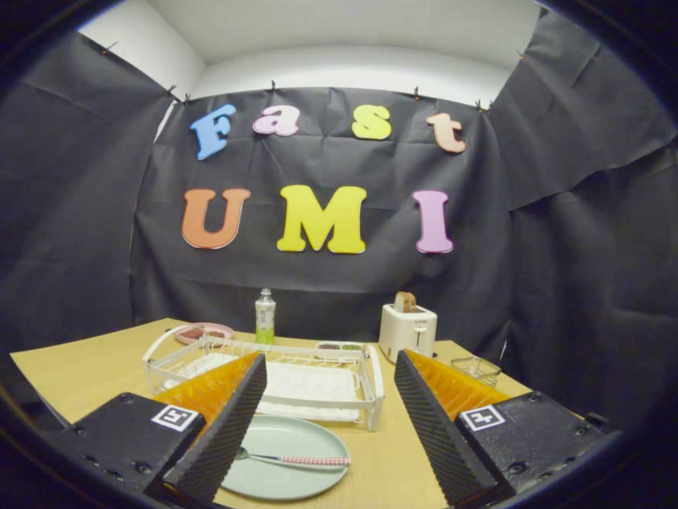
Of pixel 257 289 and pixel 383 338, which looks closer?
pixel 383 338

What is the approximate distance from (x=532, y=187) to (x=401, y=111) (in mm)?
792

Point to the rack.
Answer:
[296, 381]

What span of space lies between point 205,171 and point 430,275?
1124 mm

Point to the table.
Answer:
(82,377)

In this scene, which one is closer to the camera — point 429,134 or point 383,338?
point 383,338

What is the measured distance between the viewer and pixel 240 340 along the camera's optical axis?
2.552 ft

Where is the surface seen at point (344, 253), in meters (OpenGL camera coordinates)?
(0.022, 0.004, -0.999)

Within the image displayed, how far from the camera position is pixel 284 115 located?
1.05 meters

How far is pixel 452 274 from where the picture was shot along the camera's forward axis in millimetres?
1016

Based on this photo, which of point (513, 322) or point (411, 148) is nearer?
point (513, 322)

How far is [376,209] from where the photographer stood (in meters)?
1.03

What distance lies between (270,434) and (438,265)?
943 mm

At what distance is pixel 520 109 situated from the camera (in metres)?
0.77

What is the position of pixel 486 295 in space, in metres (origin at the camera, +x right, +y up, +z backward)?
(0.658, -0.207, -0.982)

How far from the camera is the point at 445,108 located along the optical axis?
112.8cm

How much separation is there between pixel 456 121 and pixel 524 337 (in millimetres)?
1292

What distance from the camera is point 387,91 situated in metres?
1.12

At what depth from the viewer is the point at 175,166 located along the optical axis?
961 mm
